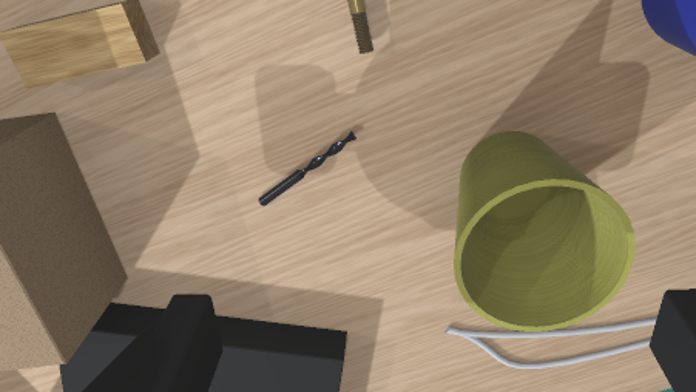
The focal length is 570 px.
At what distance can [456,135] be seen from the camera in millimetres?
317

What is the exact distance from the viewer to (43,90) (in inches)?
12.73

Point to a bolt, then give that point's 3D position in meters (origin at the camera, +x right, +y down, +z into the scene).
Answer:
[355, 4], at (0.004, -0.092, 0.279)

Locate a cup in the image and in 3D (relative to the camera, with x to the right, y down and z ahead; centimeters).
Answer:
(536,237), at (10.6, 2.3, 31.1)

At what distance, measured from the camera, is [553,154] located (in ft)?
0.883

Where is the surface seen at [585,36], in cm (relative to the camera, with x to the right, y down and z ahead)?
(12.2, -8.2, 28.8)

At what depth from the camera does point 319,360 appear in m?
0.359

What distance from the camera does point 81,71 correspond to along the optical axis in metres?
0.296

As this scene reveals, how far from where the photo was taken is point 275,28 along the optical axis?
0.299m

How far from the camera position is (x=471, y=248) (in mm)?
290

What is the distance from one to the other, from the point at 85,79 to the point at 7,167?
6.2 cm

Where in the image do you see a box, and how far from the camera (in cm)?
[1, 248], 27.5 cm

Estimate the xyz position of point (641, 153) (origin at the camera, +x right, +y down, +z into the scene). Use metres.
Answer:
(0.167, -0.024, 0.313)

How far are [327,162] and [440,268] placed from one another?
9.9 centimetres

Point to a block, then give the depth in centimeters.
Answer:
(81,43), 29.0 centimeters

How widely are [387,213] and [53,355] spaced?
0.629 ft

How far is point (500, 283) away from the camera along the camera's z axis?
283mm
